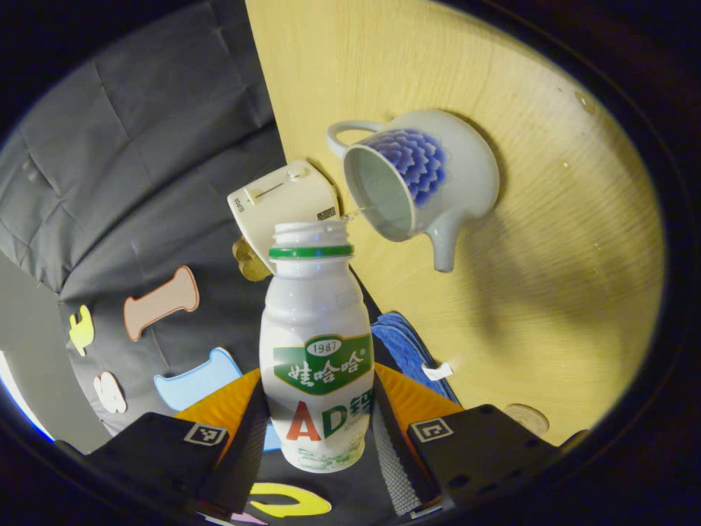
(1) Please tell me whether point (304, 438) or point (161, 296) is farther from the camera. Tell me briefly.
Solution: It's point (161, 296).
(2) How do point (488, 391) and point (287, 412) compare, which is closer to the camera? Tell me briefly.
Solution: Point (287, 412) is nearer the lens.
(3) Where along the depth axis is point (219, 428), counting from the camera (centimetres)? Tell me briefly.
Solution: It's 5.3cm away.
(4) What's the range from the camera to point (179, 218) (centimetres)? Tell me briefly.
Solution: Estimated at 55.6cm.
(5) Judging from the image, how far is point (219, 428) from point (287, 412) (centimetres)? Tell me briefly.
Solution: Estimated: 4.0cm.
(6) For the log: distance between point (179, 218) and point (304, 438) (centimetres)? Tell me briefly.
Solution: Just about 72.6cm.
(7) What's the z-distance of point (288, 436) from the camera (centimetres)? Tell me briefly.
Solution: The camera is 9.0cm from point (288, 436).
